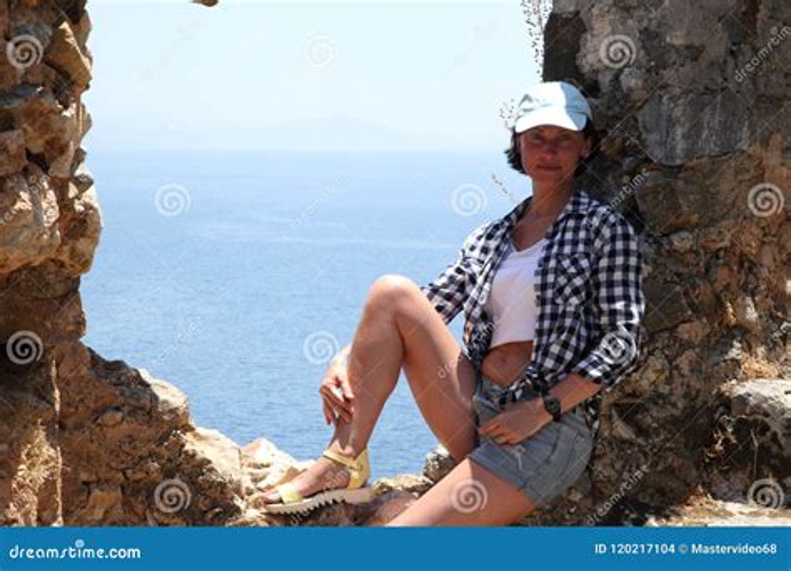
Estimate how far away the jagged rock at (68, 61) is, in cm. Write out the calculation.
Edge pixels: (54, 33), (87, 89)
Physical span ≈ 19.1 cm
Apparent span = √((87 − 54)² + (89 − 33)²) = 65 px
Focal length ≈ 1550 px
Depth = focal length × physical span ÷ apparent span = 1550 × 19.1 ÷ 65 = 455.5 cm
